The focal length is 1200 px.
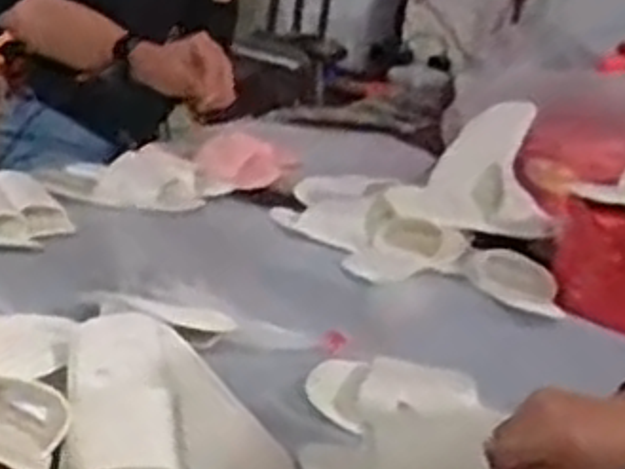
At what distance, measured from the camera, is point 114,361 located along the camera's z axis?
1000 millimetres

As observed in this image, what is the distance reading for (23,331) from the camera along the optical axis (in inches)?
42.13

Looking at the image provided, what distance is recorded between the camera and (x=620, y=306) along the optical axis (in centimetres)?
147.2

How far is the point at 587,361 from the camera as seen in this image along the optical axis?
4.716ft

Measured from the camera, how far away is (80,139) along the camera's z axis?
7.254 feet

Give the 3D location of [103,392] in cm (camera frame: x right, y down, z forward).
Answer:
(-17.1, 13.0, 97.3)

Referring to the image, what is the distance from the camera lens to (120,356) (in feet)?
3.301

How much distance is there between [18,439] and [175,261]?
26.82 inches

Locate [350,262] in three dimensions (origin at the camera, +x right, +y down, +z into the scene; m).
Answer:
(0.045, 0.037, 1.597)

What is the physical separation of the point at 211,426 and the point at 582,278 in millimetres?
662

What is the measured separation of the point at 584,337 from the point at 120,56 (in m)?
0.714

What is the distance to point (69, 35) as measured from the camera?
1666 millimetres

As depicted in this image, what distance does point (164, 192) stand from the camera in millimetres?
1732

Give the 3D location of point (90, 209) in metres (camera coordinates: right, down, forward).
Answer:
(-0.305, -0.036, 1.637)

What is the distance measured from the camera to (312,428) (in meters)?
1.072
